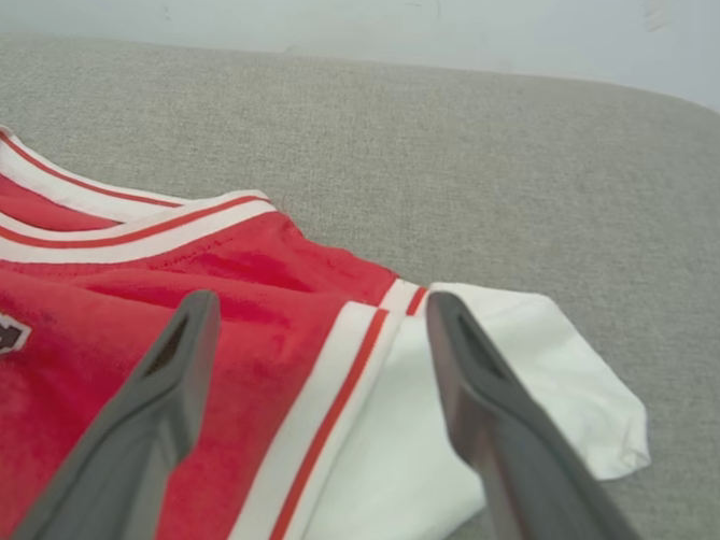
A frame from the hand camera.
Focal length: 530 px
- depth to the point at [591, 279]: 238 millimeters.
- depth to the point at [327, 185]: 254 millimeters.
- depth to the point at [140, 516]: 66 millimeters.
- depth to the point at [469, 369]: 87 millimeters.
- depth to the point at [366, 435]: 152 millimeters.
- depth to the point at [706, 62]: 556 millimeters.
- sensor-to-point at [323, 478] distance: 145 millimeters.
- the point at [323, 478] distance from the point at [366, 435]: 17 millimeters.
